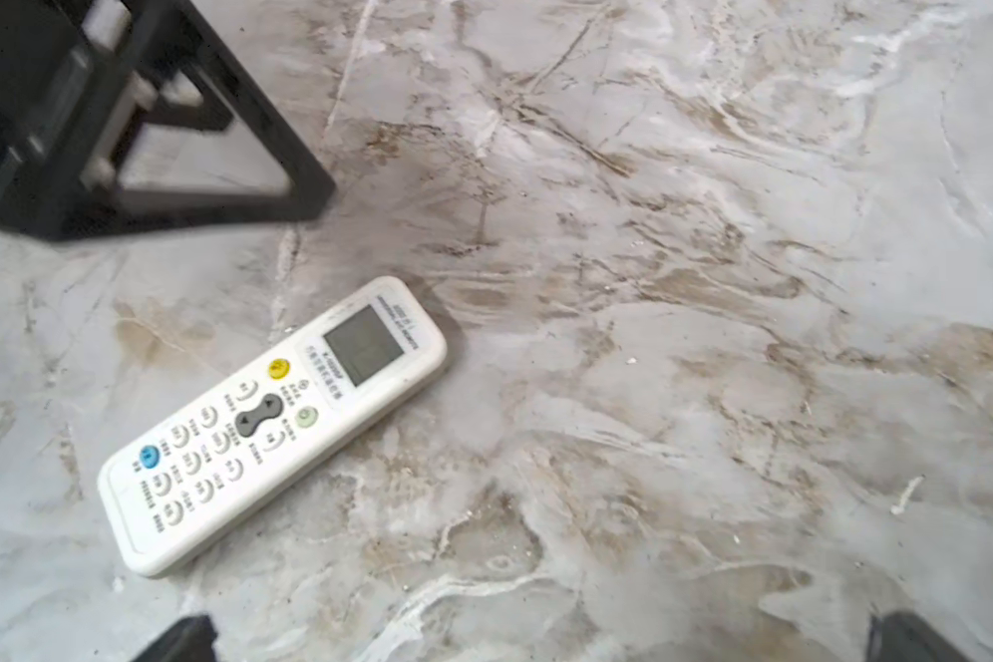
Query: The gripper needs to line up with the remote located at (219, 458); what side-to-side move does that take in cm?
Result: left 12.0 centimetres
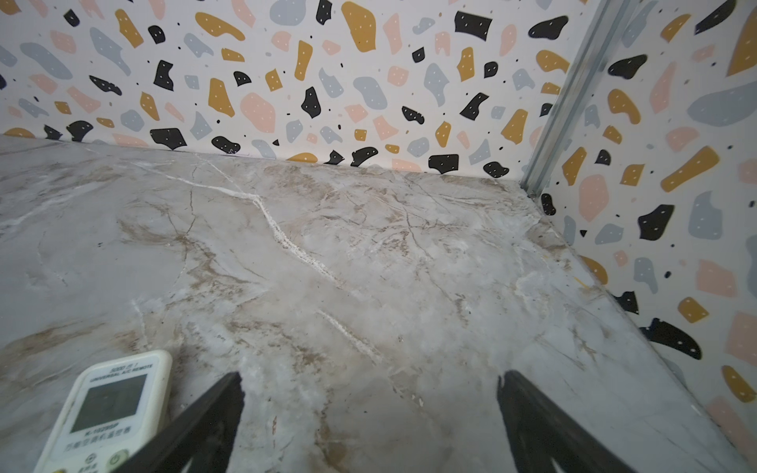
Query: The gripper needs to line up with the white remote control located at (111, 414); what side-to-side move does that take in cm?
Result: left 15.3 centimetres
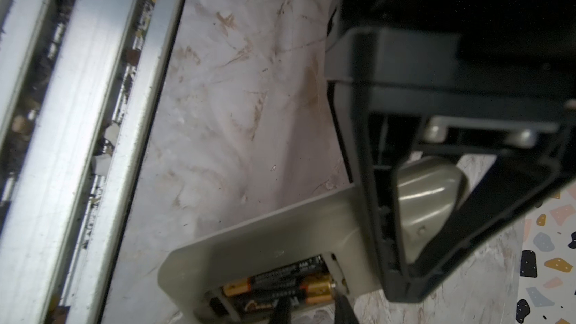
Query: The gripper needs to line up with the battery located at (283, 277); what side-to-side move does that take in cm?
Result: left 1.1 centimetres
